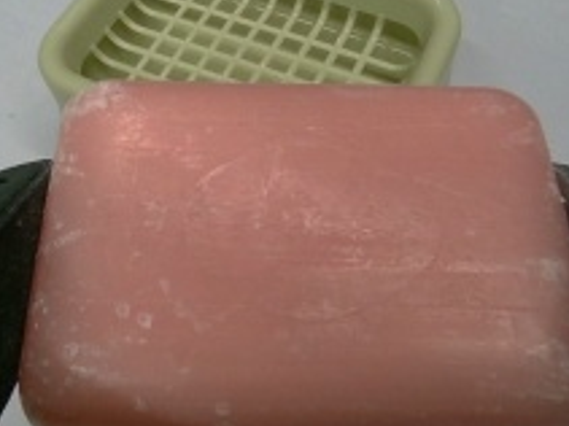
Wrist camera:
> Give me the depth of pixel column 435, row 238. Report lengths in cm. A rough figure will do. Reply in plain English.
8 cm or so.
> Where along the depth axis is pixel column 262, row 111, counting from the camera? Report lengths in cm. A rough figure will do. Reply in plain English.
9 cm, roughly.
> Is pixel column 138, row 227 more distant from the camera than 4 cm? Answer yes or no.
yes
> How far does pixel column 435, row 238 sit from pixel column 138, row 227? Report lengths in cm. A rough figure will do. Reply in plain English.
It's about 4 cm.
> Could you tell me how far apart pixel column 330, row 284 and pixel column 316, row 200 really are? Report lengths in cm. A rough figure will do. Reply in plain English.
Somewhere around 1 cm.
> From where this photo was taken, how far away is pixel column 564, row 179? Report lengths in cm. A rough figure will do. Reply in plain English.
I'd estimate 9 cm.
